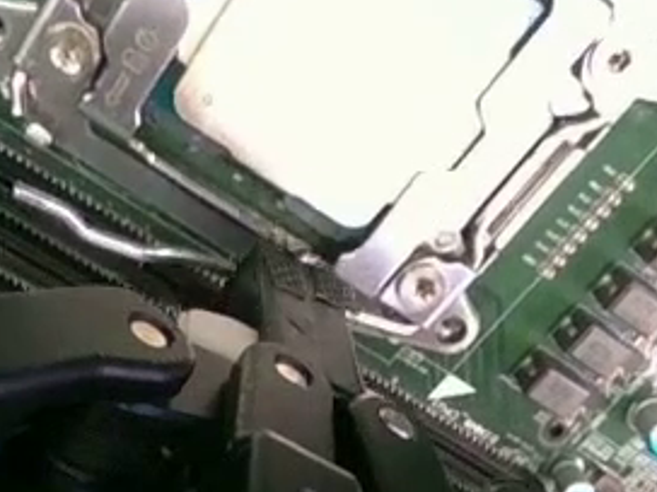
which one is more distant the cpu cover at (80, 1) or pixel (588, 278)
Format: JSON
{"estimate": "pixel (588, 278)"}
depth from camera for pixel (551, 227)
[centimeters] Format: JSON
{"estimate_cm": 17.1}
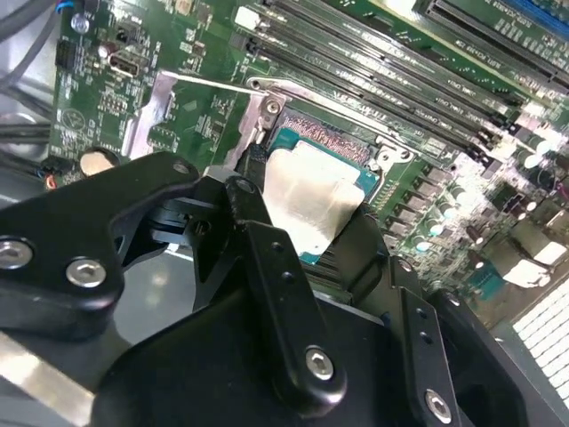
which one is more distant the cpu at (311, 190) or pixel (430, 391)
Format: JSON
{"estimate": "cpu at (311, 190)"}
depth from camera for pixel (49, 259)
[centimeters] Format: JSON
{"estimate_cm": 5.8}
